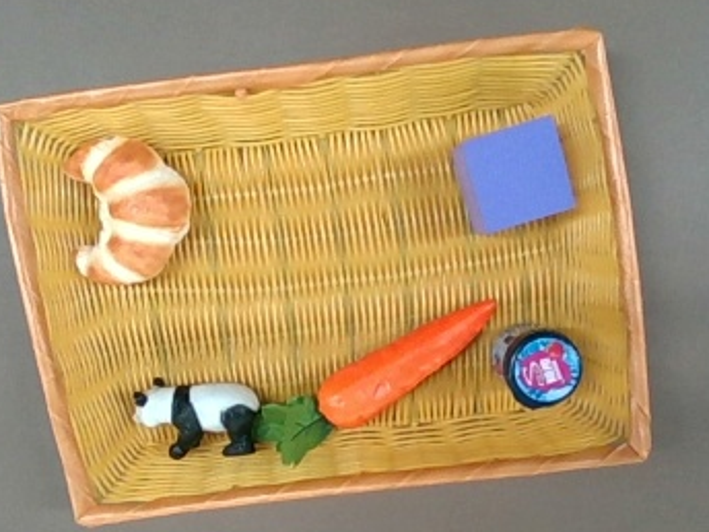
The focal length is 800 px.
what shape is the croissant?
it's curved like a crescent.
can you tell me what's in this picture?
a woven basket on a grey surface holds a croissant, a purple block, a panda figure, a carrot and a small round jar with a dark-rimmed lid.
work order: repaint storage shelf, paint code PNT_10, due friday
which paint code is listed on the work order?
PNT_10
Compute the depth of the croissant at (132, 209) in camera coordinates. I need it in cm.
53.6 cm.
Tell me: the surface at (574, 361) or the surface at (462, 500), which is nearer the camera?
The surface at (574, 361).
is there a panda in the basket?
yes, there is
